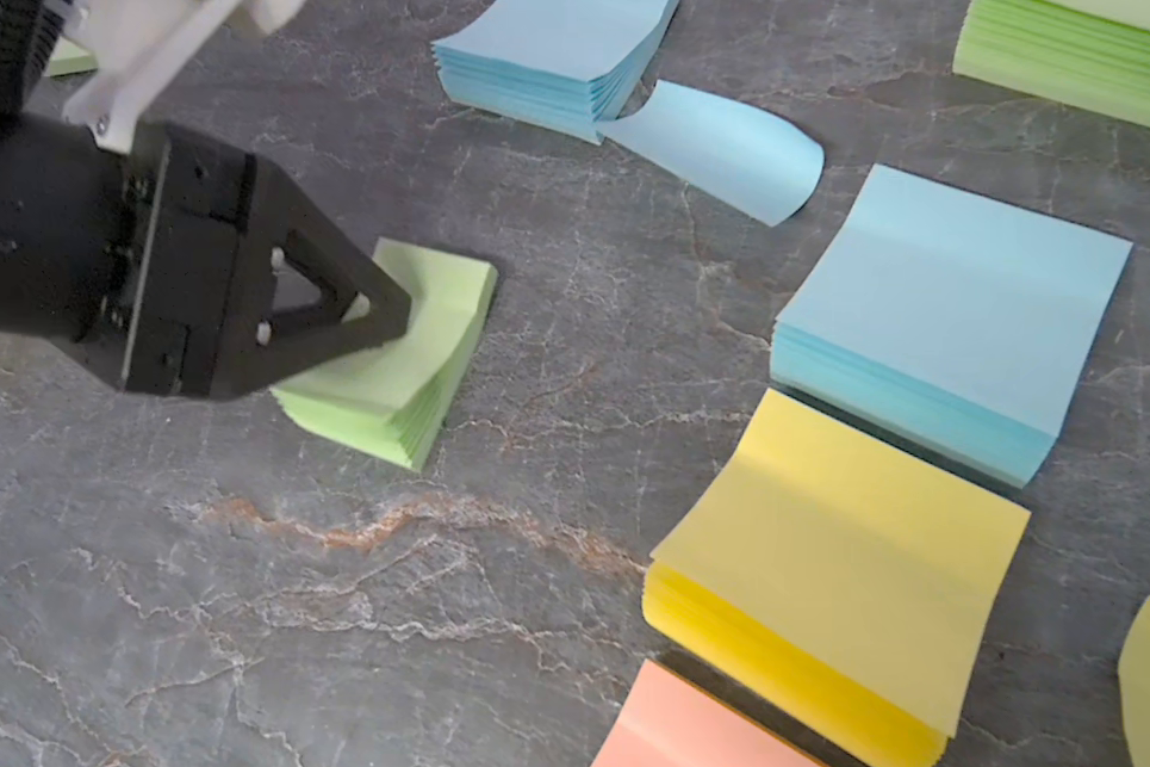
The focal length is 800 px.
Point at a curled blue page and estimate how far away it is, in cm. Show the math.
Location: (729, 148)
Edge pixels: (692, 184), (736, 101)
Apparent size = √((736 - 692)² + (184 - 101)²) = 94 px
Actual size ≈ 3.3 cm
Depth = focal length · actual size / apparent size = 800 · 3.3 / 94 = 28.1 cm
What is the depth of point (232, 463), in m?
0.307
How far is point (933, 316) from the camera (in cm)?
23.3
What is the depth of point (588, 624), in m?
0.246
